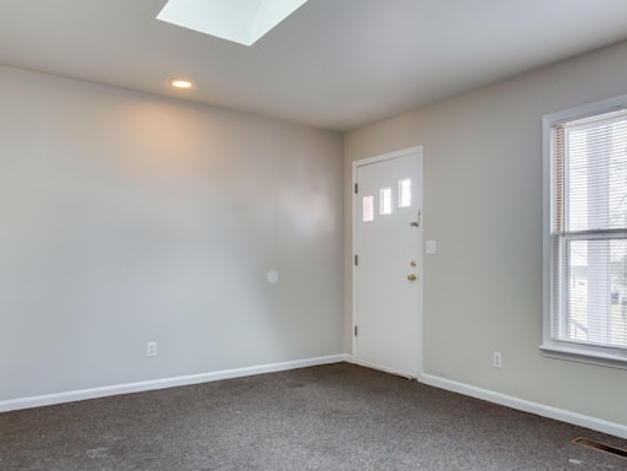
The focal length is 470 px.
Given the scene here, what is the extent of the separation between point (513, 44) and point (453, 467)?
2554 mm

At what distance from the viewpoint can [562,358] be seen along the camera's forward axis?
3042 mm

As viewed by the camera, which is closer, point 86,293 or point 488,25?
point 488,25

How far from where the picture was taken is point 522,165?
3.37m

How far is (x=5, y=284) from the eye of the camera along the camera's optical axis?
3677mm

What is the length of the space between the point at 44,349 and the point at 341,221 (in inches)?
115

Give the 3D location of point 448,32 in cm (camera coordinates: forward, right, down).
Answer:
(280, 82, -122)

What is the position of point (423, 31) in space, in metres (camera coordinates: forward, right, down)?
(2.80, 0.66, -1.22)

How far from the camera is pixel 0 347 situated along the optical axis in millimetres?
3645

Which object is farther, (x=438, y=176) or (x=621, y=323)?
(x=438, y=176)

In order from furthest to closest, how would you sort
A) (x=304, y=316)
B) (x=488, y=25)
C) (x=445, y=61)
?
(x=304, y=316), (x=445, y=61), (x=488, y=25)

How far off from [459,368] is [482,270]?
2.81 feet

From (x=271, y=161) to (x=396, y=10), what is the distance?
8.00 ft

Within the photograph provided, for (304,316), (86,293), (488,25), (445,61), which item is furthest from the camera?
(304,316)

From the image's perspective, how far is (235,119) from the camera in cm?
461

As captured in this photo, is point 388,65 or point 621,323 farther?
point 388,65

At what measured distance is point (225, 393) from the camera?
3965mm

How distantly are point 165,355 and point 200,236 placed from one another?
1067 mm

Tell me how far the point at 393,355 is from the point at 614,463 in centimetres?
231

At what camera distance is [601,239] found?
2.88m

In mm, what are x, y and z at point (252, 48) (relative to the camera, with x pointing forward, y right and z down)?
(3197, -388, -1224)

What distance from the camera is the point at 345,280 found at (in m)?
5.20

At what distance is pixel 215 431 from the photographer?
10.2 ft
